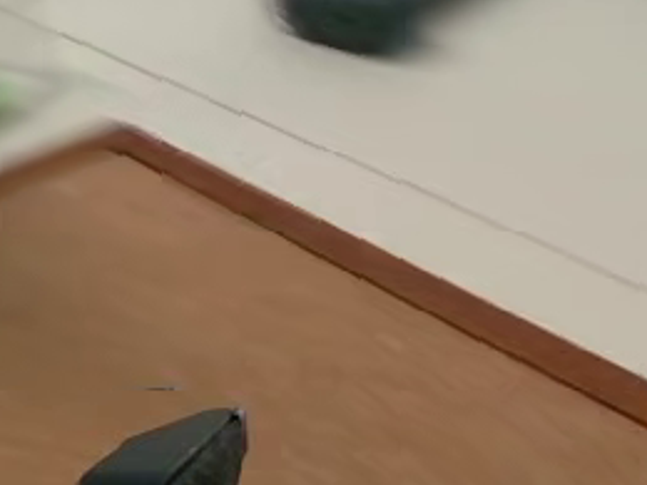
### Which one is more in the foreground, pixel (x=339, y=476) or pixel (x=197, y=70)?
Closer: pixel (x=339, y=476)

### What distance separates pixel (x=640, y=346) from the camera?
About 33.7 centimeters.

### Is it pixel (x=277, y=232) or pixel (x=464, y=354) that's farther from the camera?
That's pixel (x=277, y=232).

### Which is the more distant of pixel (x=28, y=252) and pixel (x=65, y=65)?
I'd go with pixel (x=65, y=65).

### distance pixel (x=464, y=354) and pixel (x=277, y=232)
Roughly 10.0 centimeters.

